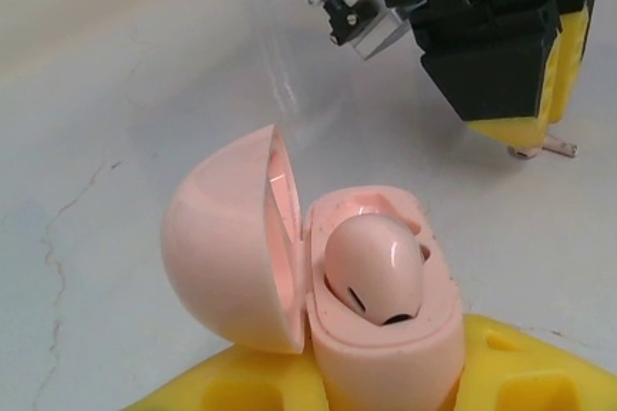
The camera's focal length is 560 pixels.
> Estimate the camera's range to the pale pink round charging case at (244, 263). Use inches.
2.5 in.
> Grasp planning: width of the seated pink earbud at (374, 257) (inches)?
0.5 in.
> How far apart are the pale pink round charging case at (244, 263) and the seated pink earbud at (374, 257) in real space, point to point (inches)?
0.6 in.
